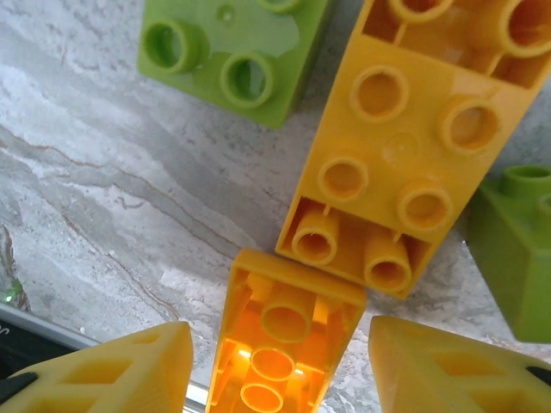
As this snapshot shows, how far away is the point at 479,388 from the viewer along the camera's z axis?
0.06 metres

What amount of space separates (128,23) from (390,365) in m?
0.10

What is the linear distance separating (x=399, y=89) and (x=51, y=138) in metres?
0.10

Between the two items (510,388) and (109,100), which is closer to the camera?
(510,388)

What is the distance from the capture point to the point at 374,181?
0.209 feet

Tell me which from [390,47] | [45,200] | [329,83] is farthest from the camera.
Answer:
[45,200]

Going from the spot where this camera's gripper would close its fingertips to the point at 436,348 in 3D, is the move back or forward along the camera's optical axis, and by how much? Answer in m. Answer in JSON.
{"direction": "back", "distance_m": 0.022}

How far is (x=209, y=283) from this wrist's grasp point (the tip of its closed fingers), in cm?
3.2

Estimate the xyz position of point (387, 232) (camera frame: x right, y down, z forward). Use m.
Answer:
(0.024, 0.006, 0.073)

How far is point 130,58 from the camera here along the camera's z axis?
0.280 feet

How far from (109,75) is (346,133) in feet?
0.22

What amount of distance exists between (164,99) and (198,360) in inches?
3.87

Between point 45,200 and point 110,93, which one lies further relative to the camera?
point 45,200

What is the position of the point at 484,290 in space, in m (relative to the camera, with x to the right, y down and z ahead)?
(0.056, 0.023, 0.091)

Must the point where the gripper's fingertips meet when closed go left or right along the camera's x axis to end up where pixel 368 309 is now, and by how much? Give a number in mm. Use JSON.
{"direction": "right", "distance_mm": 27}

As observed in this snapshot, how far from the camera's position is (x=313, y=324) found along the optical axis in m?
0.10

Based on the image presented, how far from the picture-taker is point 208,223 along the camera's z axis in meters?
0.10

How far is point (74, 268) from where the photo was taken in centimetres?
12.5

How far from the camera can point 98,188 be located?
0.11 meters

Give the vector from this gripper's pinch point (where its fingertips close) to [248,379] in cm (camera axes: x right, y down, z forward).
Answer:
(-0.9, 1.5, 0.4)

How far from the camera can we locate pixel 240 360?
4.10 inches

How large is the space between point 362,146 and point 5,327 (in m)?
0.18

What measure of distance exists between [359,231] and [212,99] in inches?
1.71

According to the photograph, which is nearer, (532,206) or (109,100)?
(532,206)

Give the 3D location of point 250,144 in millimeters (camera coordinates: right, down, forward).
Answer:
(-7, -16, 88)

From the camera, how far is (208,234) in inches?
4.09

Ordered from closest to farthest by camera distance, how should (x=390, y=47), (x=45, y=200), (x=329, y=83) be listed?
(x=390, y=47), (x=329, y=83), (x=45, y=200)
